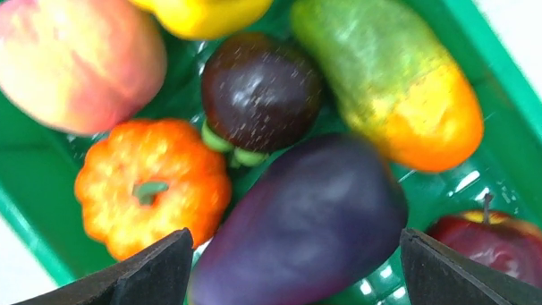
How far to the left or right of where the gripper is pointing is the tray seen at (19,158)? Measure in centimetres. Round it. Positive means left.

15

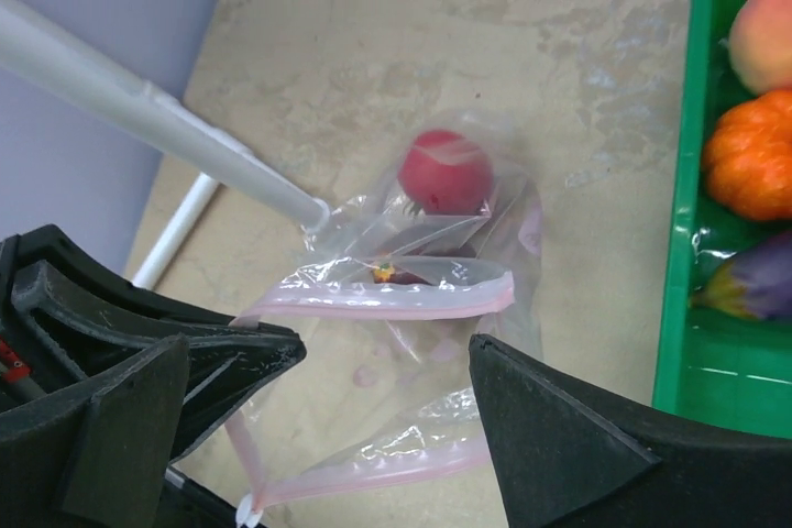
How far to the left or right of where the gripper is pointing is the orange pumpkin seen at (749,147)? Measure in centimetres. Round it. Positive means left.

-25

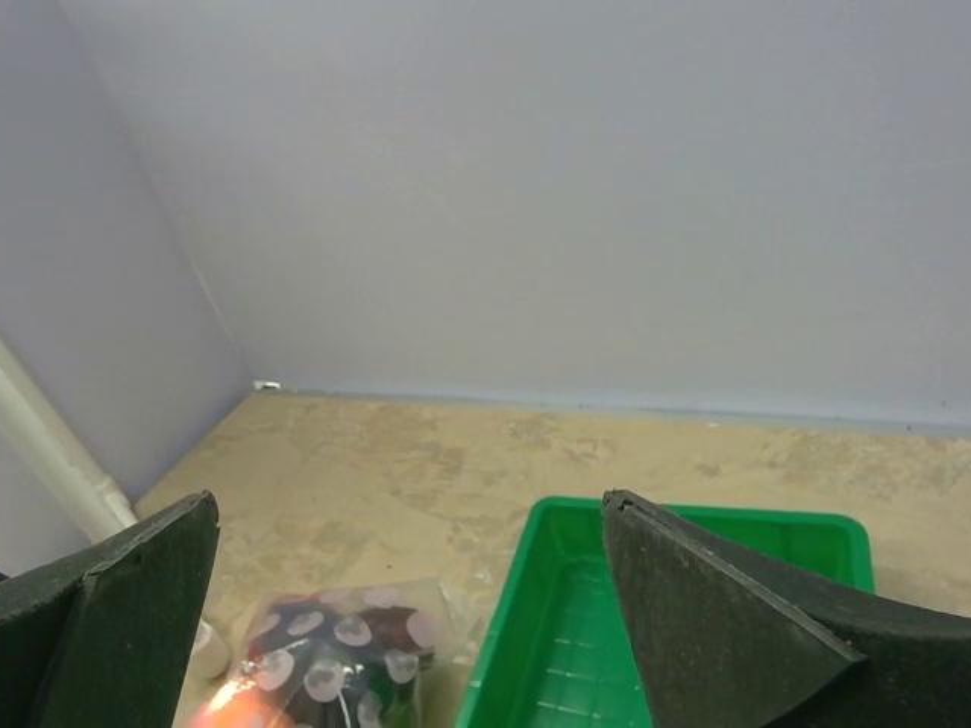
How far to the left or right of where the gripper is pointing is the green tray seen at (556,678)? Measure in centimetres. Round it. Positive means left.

-11

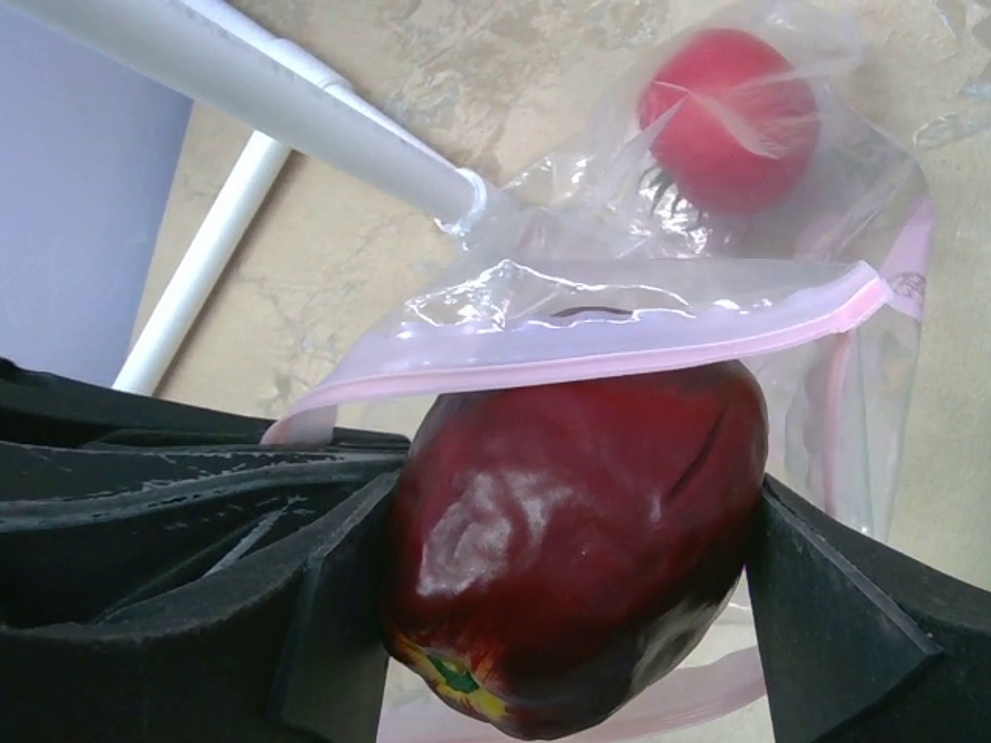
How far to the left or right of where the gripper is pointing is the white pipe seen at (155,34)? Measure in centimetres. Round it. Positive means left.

12

